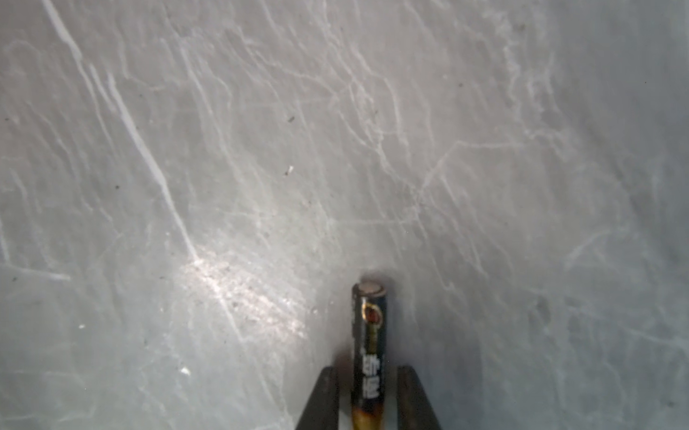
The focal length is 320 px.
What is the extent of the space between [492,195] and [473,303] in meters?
0.03

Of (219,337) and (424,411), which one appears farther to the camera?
(219,337)

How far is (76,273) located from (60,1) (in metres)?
0.08

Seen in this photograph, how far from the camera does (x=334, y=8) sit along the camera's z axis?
0.283 ft

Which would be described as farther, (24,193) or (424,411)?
(24,193)

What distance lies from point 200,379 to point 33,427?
62 millimetres

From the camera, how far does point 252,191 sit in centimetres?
9.7

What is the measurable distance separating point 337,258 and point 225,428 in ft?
0.21

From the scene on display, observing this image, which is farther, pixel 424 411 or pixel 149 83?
pixel 149 83

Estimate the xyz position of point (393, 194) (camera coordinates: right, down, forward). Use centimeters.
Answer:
(1.5, -0.6, 9.1)

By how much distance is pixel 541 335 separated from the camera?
9.0 cm

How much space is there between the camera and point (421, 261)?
3.63 inches

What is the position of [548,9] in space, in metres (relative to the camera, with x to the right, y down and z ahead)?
(0.055, -0.052, 0.078)

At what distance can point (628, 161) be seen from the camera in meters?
0.08

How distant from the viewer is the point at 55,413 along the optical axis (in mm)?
118

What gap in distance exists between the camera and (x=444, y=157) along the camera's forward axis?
8.7cm

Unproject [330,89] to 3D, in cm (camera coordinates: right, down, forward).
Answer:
(-0.4, -3.3, 8.9)

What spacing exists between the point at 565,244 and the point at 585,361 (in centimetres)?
3.4

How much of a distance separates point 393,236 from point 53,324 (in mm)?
113

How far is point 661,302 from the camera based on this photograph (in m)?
0.08

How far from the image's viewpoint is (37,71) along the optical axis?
102 mm
